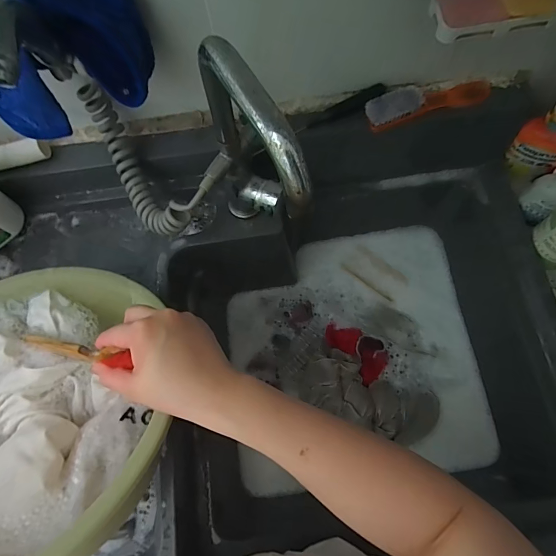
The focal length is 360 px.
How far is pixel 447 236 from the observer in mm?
721

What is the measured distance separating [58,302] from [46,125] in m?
0.20

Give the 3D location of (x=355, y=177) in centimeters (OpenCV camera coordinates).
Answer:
(13.1, -16.9, 61.0)

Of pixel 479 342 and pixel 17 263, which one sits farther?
pixel 479 342

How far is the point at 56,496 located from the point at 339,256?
58.5 cm

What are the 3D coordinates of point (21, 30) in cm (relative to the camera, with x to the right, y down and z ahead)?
(-22.0, -21.2, 31.0)

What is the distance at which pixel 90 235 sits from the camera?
597 millimetres

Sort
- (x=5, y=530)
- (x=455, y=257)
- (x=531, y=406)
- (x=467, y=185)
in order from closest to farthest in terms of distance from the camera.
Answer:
(x=5, y=530)
(x=531, y=406)
(x=467, y=185)
(x=455, y=257)

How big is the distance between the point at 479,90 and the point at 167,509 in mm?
720

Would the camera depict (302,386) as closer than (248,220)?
No

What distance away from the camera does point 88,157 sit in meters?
0.55

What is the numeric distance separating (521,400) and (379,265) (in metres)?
0.33

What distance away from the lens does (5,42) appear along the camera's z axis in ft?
0.90

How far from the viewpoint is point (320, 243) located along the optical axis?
759 mm

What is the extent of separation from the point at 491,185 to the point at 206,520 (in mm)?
702

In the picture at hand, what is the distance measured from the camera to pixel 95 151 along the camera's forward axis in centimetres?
55.3

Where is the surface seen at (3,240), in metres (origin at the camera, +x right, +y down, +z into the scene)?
(-0.415, -0.057, 0.547)

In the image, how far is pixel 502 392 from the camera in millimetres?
614

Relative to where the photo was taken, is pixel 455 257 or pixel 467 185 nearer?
pixel 467 185

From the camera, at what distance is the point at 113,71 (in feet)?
1.28

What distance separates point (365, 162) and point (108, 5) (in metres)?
0.39

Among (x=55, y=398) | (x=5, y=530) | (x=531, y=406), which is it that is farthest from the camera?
(x=531, y=406)

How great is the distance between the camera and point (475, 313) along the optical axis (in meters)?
0.67
